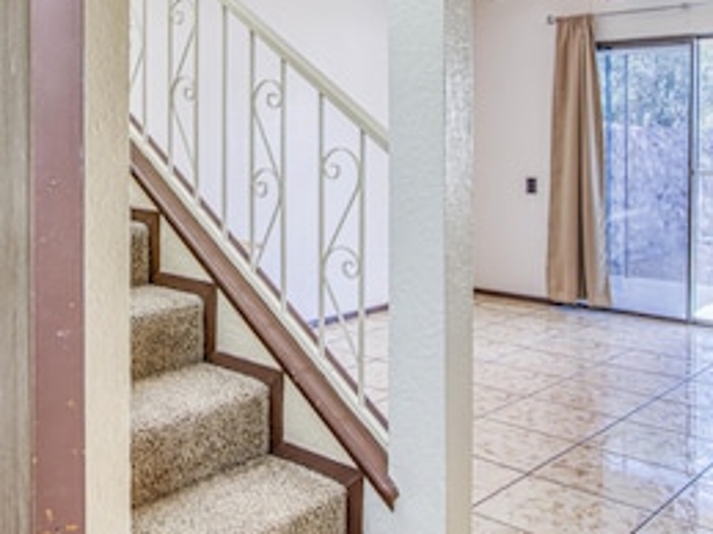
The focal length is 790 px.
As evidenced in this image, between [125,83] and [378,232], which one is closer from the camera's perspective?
[125,83]

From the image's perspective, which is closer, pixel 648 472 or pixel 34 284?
pixel 34 284

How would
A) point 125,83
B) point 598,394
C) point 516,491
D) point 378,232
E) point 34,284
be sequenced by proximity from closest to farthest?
point 34,284 < point 125,83 < point 516,491 < point 598,394 < point 378,232

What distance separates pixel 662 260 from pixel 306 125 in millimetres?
2557

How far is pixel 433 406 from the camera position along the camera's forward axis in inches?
74.1

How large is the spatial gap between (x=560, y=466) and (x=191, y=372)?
165cm

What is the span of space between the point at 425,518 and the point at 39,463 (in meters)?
1.50

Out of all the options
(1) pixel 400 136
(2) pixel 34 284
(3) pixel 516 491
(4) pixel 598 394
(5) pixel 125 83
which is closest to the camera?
(2) pixel 34 284

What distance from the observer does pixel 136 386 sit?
7.12 feet

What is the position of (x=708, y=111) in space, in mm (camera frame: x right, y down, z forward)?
(2181, -1036, 5509)

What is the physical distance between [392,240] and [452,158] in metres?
0.24

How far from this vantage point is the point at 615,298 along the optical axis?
6030 mm

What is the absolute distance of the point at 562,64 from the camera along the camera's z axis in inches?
227

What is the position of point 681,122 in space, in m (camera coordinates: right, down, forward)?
(2.05, -0.99, 5.61)

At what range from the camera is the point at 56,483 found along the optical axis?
58cm

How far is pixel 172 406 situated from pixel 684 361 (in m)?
3.62

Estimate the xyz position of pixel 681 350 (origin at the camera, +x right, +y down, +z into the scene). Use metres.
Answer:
(1.79, 0.43, 5.14)

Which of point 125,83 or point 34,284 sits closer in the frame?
point 34,284

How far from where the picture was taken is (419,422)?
1.91 m

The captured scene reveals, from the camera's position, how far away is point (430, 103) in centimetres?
175

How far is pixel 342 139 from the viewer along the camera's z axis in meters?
5.38

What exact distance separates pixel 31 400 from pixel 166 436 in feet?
4.73
